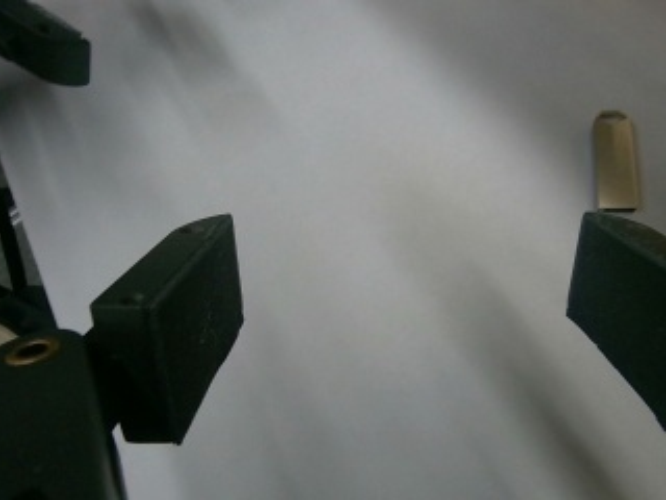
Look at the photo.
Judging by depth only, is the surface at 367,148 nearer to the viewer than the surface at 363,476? No
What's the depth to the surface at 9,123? 26.2 cm
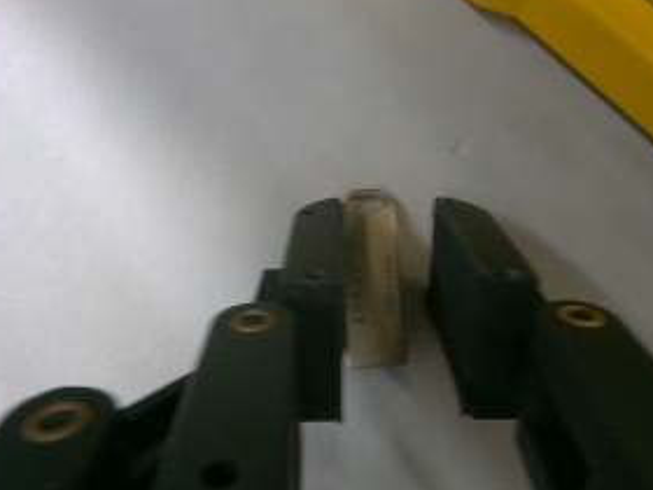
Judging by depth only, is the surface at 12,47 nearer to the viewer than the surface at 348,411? No
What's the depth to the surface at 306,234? 9.0 cm
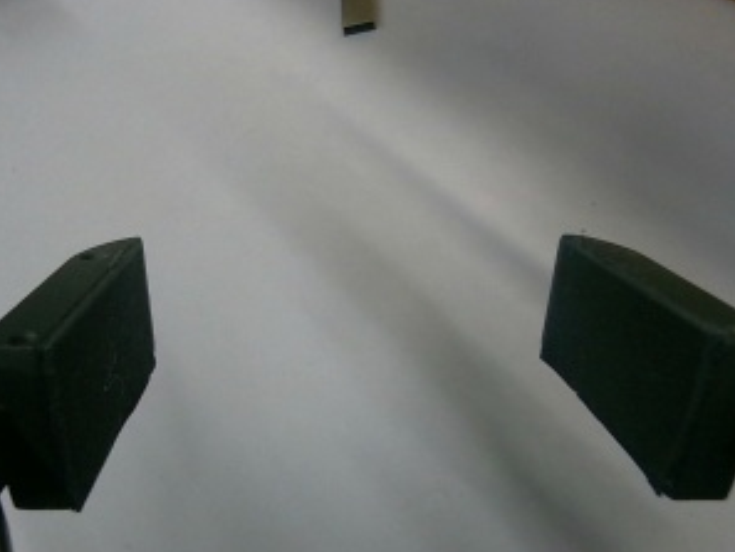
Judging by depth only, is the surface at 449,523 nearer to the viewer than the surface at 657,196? Yes
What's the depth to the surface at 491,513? 12.8 cm
